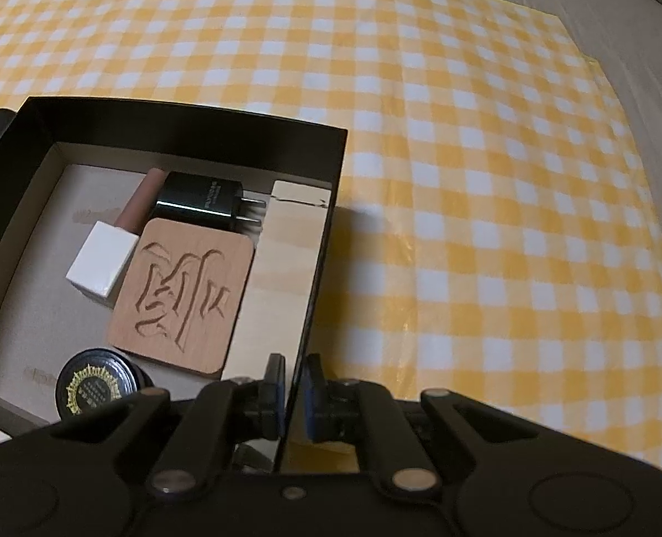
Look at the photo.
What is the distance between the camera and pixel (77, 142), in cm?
~22.3 cm
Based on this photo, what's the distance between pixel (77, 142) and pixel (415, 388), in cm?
~25.8 cm
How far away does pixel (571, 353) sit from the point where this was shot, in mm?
~229 mm
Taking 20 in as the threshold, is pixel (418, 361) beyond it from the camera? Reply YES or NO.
NO
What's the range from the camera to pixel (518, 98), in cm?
~31.7 cm
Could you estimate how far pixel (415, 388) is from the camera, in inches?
~8.3 in
